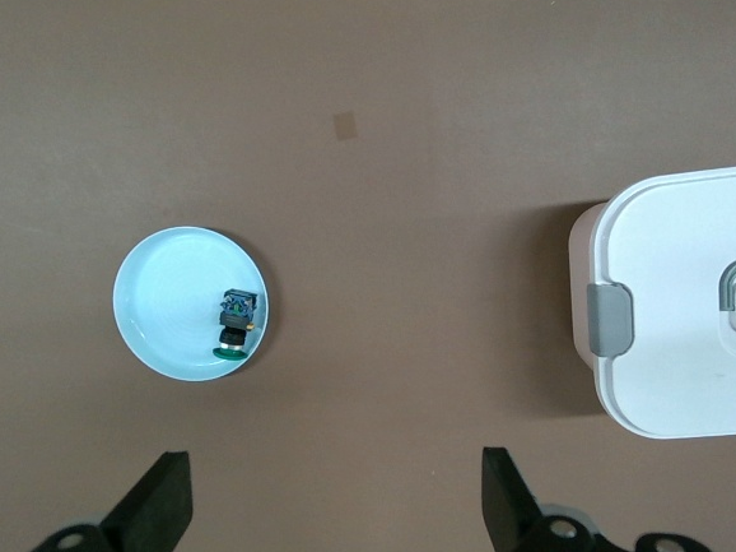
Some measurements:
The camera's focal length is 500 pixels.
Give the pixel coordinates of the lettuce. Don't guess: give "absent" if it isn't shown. absent
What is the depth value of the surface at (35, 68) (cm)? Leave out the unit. 57
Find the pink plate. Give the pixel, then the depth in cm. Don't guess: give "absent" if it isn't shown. absent
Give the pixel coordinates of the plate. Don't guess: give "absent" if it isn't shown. (163, 298)
